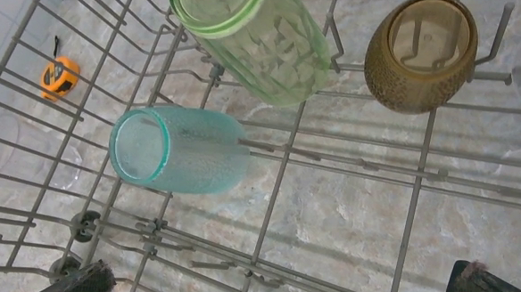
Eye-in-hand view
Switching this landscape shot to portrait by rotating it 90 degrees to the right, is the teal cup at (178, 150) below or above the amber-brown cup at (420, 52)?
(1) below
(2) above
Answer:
2
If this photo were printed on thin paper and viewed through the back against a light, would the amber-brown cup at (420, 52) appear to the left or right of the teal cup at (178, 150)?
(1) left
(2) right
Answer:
1
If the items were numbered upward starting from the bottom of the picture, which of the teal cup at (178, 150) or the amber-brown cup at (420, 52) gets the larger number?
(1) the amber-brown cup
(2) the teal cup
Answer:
1
